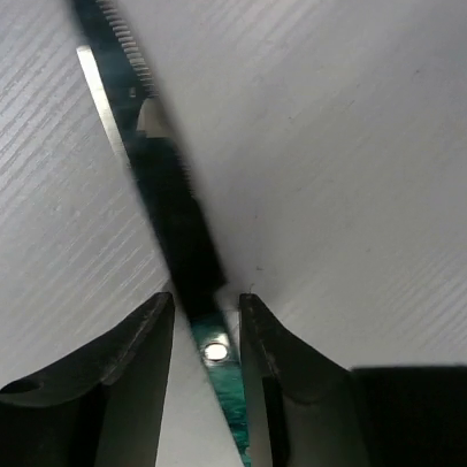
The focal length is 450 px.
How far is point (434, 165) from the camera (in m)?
0.136
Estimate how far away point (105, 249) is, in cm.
13.8
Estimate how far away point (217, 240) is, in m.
0.140
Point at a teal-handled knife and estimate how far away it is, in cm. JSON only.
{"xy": [137, 124], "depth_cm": 12.6}
